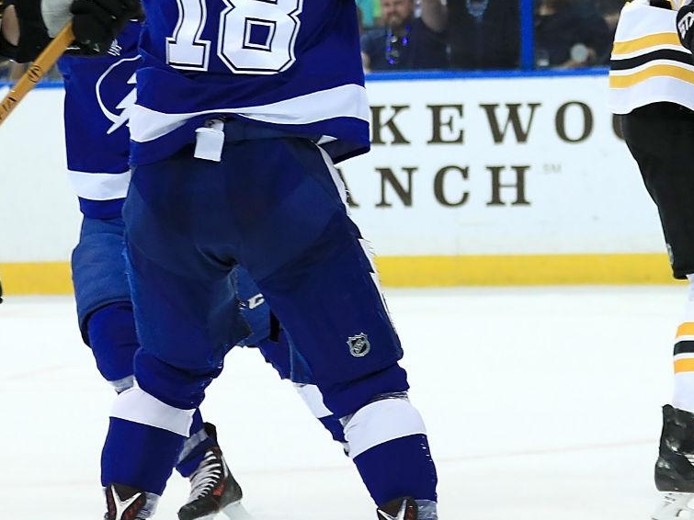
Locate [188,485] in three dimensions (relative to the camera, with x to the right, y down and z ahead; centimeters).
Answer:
(-31, 44, 757)

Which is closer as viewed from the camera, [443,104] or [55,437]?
[55,437]

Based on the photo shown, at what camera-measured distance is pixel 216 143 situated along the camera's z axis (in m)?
5.50

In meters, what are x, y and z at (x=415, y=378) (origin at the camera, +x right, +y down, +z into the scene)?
(0.19, 0.33, 10.86)

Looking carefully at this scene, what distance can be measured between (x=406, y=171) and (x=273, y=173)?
34.2 feet

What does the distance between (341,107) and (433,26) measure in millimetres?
10829

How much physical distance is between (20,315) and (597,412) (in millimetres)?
5411

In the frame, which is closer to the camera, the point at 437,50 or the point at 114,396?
the point at 114,396

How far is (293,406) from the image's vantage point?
9.86 meters

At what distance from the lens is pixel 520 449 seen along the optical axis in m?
8.62

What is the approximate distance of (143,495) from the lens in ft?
19.0

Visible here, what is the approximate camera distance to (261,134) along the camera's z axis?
18.2ft

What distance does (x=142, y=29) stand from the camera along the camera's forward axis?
5.80m

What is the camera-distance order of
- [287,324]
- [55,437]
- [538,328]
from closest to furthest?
[287,324]
[55,437]
[538,328]

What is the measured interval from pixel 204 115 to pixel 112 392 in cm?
502

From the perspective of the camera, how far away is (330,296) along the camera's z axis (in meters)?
5.47

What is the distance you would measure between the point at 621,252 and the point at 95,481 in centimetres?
778

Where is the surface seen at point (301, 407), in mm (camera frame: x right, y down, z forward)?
(-114, 376, 9812)

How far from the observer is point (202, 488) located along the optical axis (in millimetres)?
6968

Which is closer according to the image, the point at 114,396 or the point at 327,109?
the point at 327,109

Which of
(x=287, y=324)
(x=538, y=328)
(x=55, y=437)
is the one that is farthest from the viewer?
(x=538, y=328)

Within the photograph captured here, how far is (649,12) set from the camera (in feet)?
25.4

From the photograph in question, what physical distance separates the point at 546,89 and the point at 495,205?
20.5 inches
